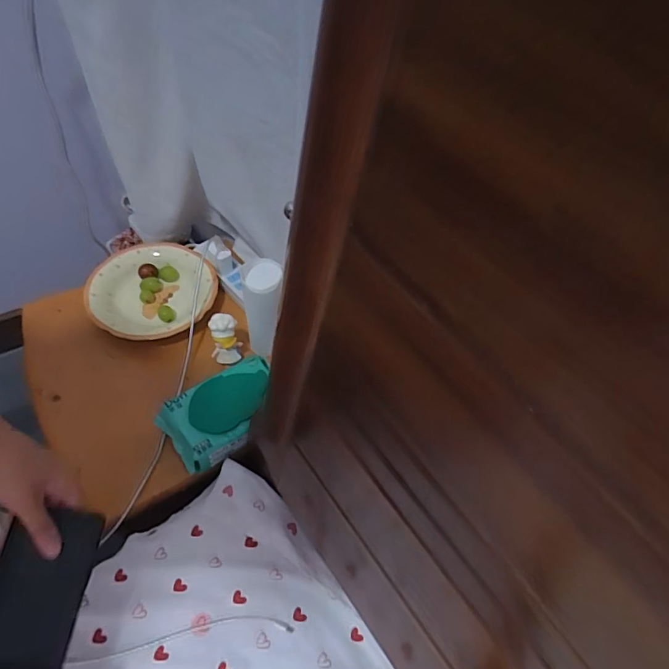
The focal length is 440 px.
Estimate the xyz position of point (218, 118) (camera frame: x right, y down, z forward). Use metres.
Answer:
(-0.159, -0.296, 0.606)

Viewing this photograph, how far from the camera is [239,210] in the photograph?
2.306ft

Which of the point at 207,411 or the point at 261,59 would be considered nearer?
the point at 261,59

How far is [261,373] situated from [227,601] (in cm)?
28.0

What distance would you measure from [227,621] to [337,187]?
0.484 metres

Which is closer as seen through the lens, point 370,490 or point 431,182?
point 431,182

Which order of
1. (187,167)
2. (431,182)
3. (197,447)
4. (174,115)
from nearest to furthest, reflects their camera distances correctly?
(431,182) < (197,447) < (174,115) < (187,167)

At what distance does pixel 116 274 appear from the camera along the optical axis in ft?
2.491

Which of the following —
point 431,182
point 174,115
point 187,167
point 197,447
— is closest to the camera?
point 431,182

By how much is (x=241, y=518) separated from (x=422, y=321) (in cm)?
44.7

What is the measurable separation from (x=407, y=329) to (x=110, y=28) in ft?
2.128

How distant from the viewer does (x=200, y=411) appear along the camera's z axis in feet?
1.943

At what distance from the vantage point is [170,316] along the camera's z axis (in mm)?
742

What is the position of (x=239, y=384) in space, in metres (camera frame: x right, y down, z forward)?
(-0.133, 0.070, 0.617)

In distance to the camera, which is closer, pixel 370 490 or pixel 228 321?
pixel 370 490

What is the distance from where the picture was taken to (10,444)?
1.264 ft

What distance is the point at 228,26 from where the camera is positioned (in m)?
0.475

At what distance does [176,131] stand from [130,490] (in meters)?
0.549

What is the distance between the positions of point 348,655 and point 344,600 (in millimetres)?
52

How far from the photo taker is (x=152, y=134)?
705 millimetres

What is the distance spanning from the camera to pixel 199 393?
0.603m

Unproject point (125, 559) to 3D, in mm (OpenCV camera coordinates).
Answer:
(-246, 265, 520)

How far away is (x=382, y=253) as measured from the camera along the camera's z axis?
0.675ft
